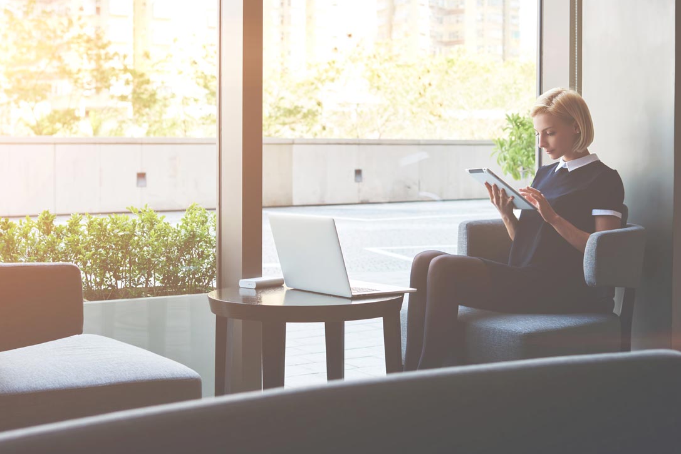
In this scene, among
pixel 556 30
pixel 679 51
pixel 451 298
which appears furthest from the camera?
pixel 556 30

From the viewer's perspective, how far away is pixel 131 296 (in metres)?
3.34

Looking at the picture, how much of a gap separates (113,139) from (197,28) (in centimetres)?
60

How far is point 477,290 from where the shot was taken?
9.95 feet

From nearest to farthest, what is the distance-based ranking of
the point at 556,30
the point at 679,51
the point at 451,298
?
1. the point at 451,298
2. the point at 679,51
3. the point at 556,30

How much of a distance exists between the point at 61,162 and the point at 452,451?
118 inches

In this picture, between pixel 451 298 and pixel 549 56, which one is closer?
pixel 451 298

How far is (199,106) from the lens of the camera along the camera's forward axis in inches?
135

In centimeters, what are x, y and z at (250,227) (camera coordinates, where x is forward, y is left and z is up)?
(329, 37, 0)

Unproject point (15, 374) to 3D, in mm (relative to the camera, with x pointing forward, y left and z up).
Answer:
(2109, 847, -383)

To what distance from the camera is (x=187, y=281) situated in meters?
3.45

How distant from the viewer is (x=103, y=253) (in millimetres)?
3309

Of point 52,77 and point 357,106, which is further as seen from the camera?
point 357,106

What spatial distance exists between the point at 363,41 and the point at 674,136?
1.44m

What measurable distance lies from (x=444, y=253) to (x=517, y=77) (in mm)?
1569

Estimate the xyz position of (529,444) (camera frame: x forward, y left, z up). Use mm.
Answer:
(483, -111, -128)

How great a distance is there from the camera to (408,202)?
13.3 feet

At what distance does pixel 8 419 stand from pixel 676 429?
1.81 meters

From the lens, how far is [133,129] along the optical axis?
330cm

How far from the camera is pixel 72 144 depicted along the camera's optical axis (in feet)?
10.5

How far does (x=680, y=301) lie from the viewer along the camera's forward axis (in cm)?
358

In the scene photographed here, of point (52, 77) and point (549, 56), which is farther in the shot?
point (549, 56)

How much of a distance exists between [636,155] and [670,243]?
44 centimetres
